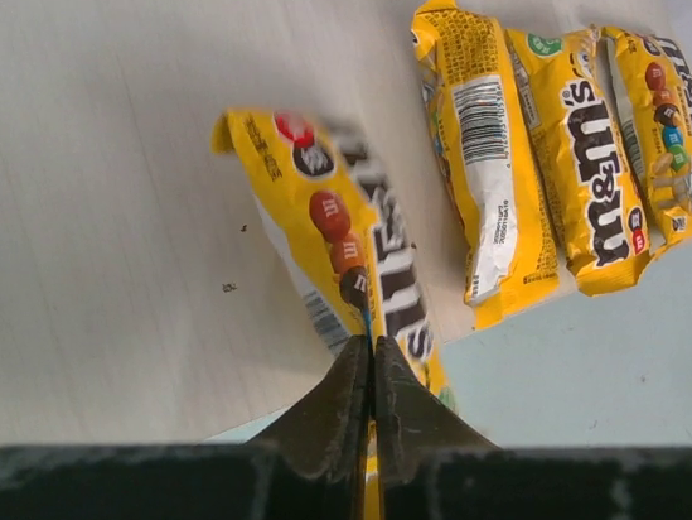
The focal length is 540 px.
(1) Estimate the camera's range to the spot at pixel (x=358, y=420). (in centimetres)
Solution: 8.5 centimeters
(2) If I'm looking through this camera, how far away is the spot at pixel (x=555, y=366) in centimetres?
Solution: 32.7 centimeters
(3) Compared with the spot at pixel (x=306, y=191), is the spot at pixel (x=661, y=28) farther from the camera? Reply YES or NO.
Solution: YES
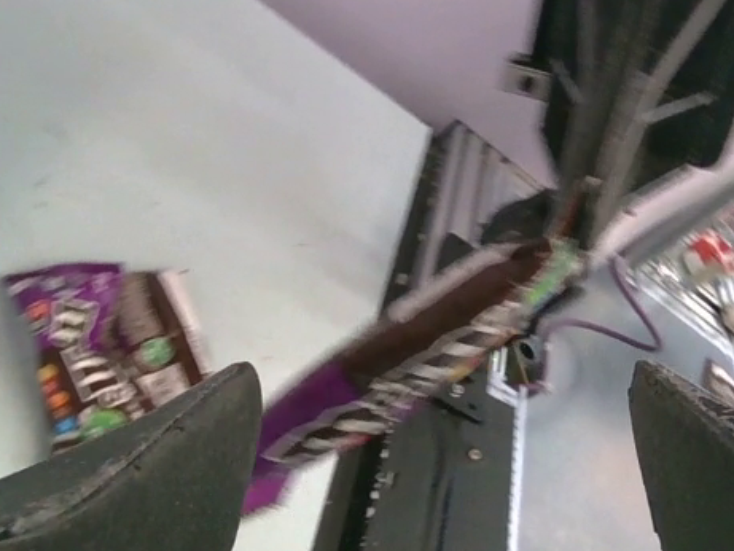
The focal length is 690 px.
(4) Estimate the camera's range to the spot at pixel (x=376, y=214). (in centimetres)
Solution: 65.1 centimeters
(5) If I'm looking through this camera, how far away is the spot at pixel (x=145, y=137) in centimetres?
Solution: 54.5 centimeters
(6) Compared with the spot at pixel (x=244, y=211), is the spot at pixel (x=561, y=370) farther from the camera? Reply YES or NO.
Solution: YES
